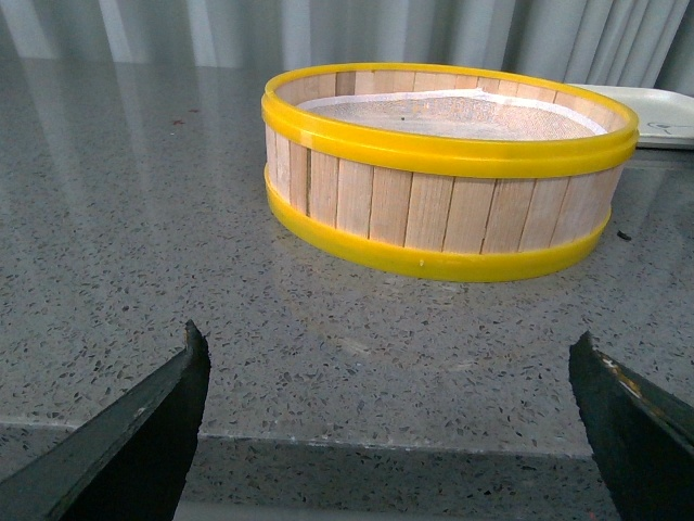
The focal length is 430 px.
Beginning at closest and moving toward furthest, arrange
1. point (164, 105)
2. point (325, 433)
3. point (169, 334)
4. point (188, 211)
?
point (325, 433), point (169, 334), point (188, 211), point (164, 105)

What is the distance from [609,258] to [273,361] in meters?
0.193

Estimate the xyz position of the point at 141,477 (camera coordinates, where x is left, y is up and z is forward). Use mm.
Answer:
(35, -35, 72)

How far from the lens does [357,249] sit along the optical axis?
0.216m

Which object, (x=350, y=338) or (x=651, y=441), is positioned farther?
(x=350, y=338)

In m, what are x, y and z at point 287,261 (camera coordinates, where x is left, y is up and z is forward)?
(0.030, 0.003, 0.222)

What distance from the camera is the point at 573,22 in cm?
66.0

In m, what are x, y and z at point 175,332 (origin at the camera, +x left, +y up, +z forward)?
(0.069, -0.026, 0.173)

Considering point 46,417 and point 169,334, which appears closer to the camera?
point 46,417

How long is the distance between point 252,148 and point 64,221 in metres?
0.167

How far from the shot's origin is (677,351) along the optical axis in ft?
0.579

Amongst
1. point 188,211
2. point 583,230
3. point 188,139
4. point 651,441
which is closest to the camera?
point 651,441

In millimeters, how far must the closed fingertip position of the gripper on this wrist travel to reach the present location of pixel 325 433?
51

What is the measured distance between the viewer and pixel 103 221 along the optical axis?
25.0 cm

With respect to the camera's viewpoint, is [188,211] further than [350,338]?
Yes

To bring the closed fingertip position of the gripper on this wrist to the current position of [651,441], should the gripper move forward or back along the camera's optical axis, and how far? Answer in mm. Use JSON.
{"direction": "back", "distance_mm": 25}

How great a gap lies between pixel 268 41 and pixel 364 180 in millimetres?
637

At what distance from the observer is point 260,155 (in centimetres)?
35.6

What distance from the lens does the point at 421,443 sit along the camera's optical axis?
5.36 inches

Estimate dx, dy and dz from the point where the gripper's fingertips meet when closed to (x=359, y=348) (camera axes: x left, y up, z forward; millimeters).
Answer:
(4, -11, 68)

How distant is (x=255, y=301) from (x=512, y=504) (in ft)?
0.412

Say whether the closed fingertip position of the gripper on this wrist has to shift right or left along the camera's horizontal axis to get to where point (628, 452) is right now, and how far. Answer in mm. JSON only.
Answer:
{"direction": "right", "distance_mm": 45}

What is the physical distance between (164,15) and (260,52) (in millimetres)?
163

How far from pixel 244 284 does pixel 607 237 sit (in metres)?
0.215

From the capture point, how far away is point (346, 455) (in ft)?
0.449

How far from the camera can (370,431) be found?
139mm

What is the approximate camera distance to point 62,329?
172 mm
